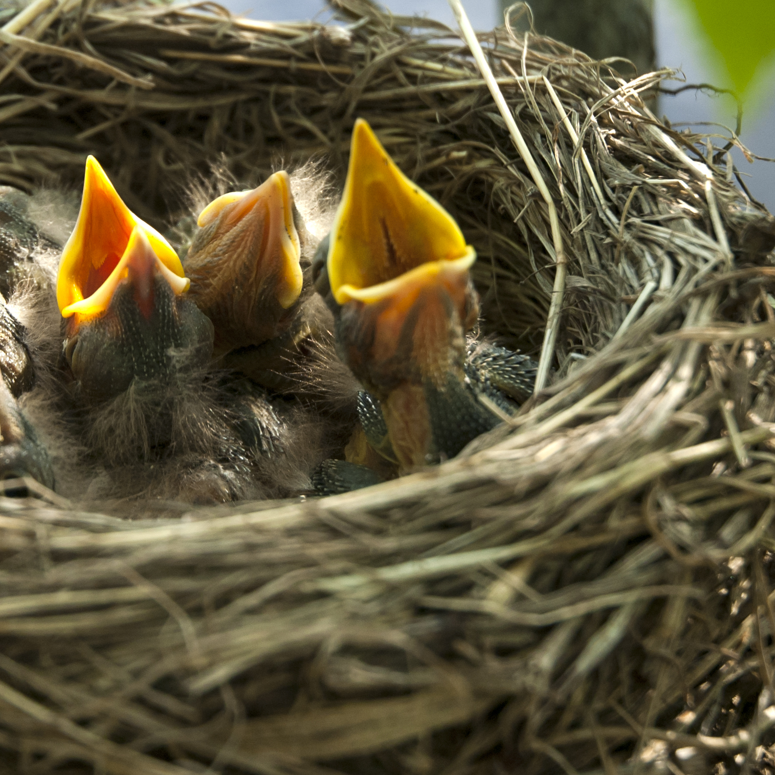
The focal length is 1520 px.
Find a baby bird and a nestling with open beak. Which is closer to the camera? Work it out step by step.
Baby bird: at (157, 373), depth ≈ 18.8 cm
Nestling with open beak: at (406, 307), depth ≈ 16.4 cm
Compare the depths: 16.4 < 18.8
Closer: nestling with open beak
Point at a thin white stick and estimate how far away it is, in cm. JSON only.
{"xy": [491, 84], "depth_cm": 19.0}
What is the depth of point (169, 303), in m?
0.186
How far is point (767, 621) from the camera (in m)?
0.139
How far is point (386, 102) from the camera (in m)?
0.212
